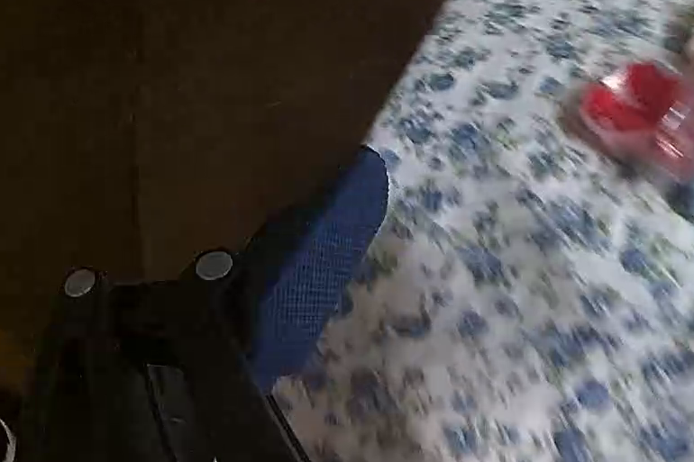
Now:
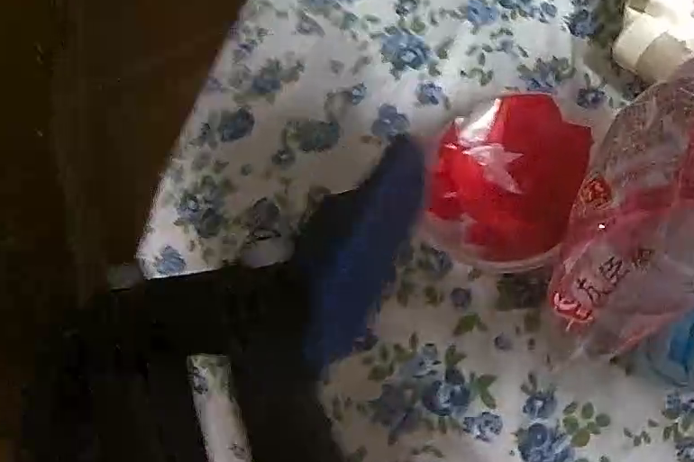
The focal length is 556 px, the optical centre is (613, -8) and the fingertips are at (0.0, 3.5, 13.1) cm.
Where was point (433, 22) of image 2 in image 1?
[578, 35]
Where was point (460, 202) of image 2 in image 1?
[605, 113]
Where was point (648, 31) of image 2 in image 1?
out of view
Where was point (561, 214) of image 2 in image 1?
[659, 121]
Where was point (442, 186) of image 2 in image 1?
[594, 105]
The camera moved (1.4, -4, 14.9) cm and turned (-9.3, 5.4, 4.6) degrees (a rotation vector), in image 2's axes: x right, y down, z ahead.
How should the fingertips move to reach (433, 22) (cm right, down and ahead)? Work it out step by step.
Match in image 1: (578, 35)
Lens distortion: small
Without the rotation = (578, 35) rotated by (9.3, -5.4, -4.6) degrees = (525, -51)
Parallax in x = 525 - 433 = 92 px
Pixels from centre = 525 - 613 = -88 px
Depth = (focal length * move right - pixels from centre * move ahead) / parallax = (556 * 1.4 - (-88) * 14.9) / 92 = (778.4 - (-1311.2)) / 92 = 2089.6 / 92 = 22.7 cm
Right of the camera ≈ -7.6 cm
Down from the camera ≈ 1.3 cm
From the fingertips = (right, down, depth) - fingertips = (-7.6, 1.3, 22.7) - (0.0, 3.5, 13.1) = (-7.6, -2.2, 9.6) cm
If I closed now, would that point be between the fingertips? no
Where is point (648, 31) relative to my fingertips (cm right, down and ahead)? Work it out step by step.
Match in image 1: out of view, so can't triangulate
Estimated depth ≈ 18.6 cm
Right of the camera = (x - centre x) * depth / focal length = (648 - 613) * 18.6 / 556 = 1.2 cm
Down from the camera = (y - centre y) * depth / focal length = (31 - (-8)) * 18.6 / 556 = 1.3 cm
From the fingertips = (right, down, depth) - fingertips = (1.2, 1.3, 18.6) - (0.0, 3.5, 13.1) = (1.2, -2.2, 5.5) cm
If I closed now, would that point be between the fingertips? no
